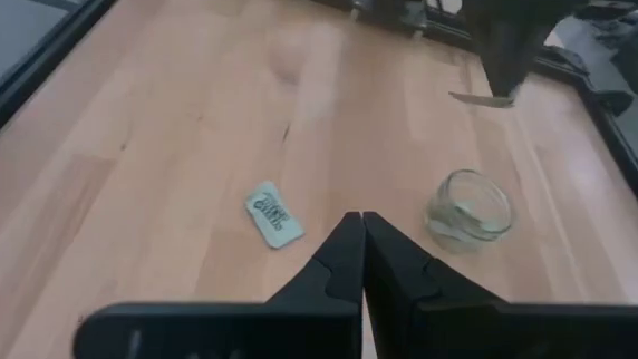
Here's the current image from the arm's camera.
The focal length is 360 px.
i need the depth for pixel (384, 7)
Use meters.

That's 0.558 metres.

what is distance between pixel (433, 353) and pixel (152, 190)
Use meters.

0.295 metres

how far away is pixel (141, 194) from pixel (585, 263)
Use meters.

I get 0.454 metres.

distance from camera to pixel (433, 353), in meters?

Around 0.052 metres.

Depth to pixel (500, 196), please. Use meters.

0.344 metres from the camera.

